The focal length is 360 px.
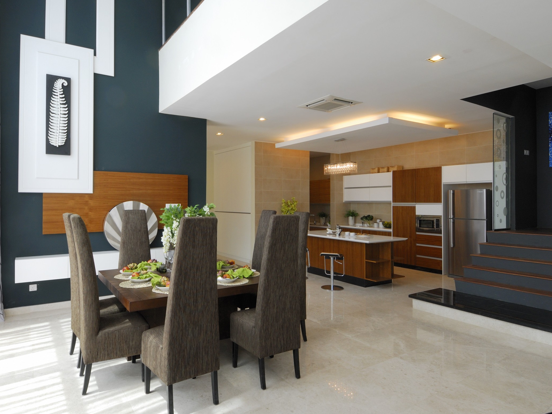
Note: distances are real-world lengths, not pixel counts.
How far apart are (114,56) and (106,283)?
3.47 m

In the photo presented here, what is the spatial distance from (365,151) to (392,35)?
6.05 m

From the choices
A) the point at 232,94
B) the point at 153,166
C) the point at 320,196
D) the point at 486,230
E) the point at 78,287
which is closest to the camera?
the point at 78,287

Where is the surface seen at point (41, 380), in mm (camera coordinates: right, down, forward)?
(-1810, 1334, 2739)

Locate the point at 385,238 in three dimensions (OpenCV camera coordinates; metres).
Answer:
(1.86, 0.54, 6.21)

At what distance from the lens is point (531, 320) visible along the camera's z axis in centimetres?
380

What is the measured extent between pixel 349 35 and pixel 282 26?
54 cm

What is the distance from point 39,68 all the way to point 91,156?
4.00 ft

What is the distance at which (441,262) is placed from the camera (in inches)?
275

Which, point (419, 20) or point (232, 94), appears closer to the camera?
point (419, 20)

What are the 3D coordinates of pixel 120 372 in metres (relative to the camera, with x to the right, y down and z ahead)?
(-1.25, 1.33, 2.89)

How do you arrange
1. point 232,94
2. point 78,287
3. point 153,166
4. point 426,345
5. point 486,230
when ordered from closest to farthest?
point 78,287 < point 426,345 < point 232,94 < point 153,166 < point 486,230

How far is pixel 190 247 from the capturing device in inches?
84.0

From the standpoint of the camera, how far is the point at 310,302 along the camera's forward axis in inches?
197

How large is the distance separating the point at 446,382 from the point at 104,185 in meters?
4.47

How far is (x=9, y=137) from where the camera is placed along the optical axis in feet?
13.9

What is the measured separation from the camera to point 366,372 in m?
2.92

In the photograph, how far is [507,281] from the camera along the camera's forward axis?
4607mm

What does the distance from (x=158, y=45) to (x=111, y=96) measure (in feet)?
3.56

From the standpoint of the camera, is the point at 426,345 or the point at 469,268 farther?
the point at 469,268

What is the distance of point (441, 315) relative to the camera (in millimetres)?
4434

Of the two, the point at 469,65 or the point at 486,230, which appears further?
the point at 486,230

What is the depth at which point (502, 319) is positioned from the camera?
12.8 feet
